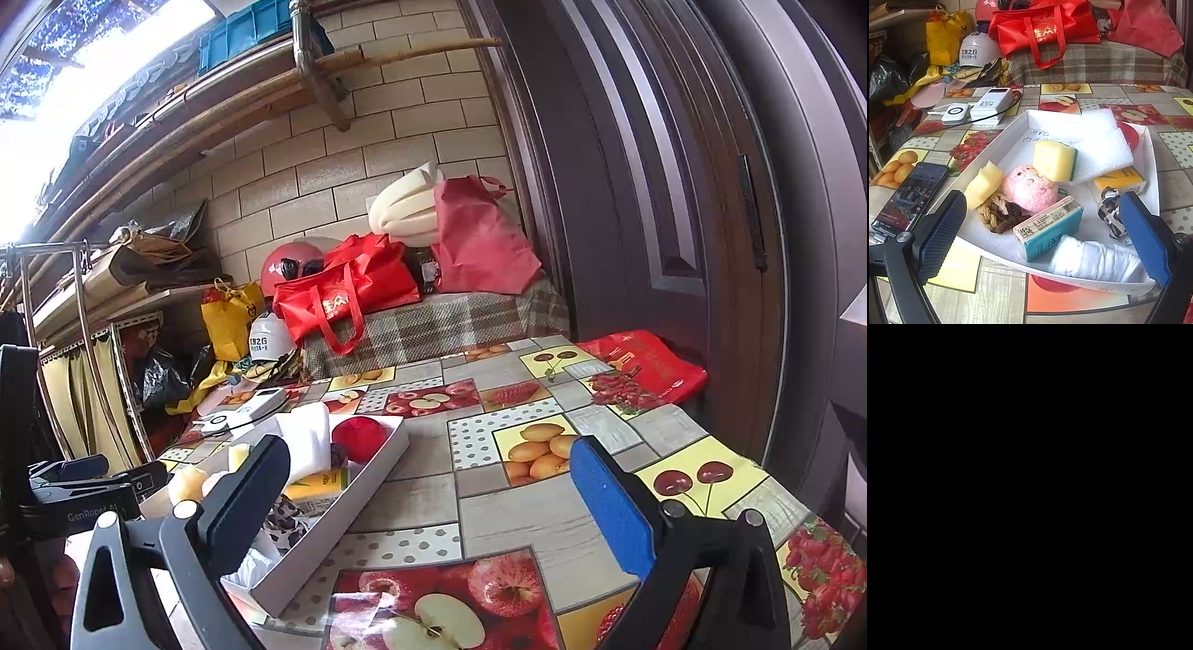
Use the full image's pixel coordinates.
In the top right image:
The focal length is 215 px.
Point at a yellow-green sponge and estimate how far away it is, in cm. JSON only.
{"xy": [1054, 160], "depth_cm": 24.9}
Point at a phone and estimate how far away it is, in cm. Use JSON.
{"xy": [911, 198], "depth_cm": 27.0}
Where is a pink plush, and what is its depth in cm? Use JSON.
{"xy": [1029, 187], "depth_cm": 24.6}
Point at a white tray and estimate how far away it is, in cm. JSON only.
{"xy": [1149, 156], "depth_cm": 31.6}
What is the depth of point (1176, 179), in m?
0.302
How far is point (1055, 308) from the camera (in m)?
0.159
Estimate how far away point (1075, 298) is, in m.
0.167
